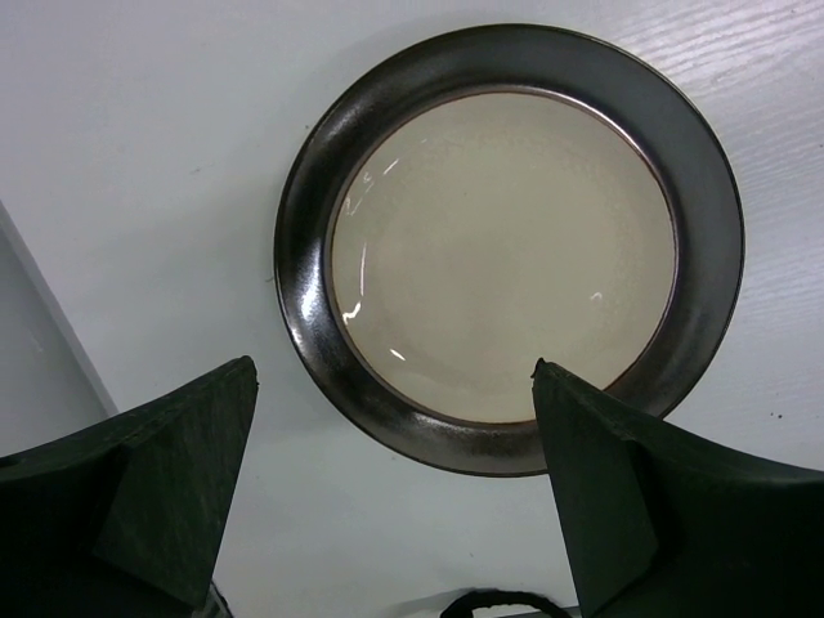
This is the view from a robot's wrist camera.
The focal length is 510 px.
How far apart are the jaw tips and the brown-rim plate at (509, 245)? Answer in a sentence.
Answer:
The brown-rim plate at (509, 245) sits 14.0 cm from the gripper's fingertips.
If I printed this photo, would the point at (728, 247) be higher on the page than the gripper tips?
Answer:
Yes.
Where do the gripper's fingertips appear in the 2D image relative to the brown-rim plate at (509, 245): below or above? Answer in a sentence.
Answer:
In the 2D image, the gripper's fingertips are below the brown-rim plate at (509, 245).
